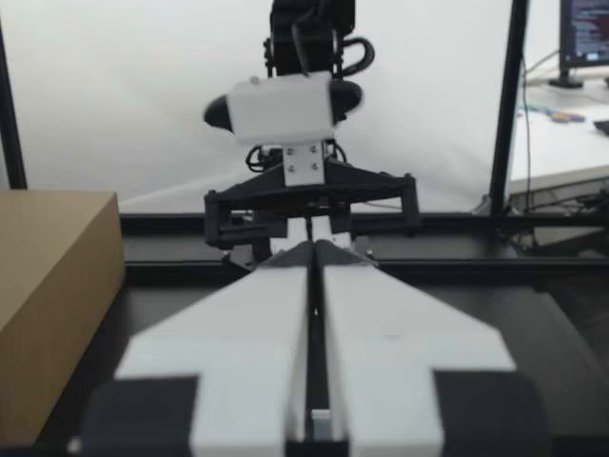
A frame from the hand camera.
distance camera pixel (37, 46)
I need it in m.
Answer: 0.858 meters
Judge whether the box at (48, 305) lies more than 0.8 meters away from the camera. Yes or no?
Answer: no
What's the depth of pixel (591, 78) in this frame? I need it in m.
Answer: 1.898 meters
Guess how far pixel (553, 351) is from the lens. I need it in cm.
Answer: 63.7 centimeters
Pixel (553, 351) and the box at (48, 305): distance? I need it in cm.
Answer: 50.0 centimeters
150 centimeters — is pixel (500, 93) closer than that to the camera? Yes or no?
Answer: yes
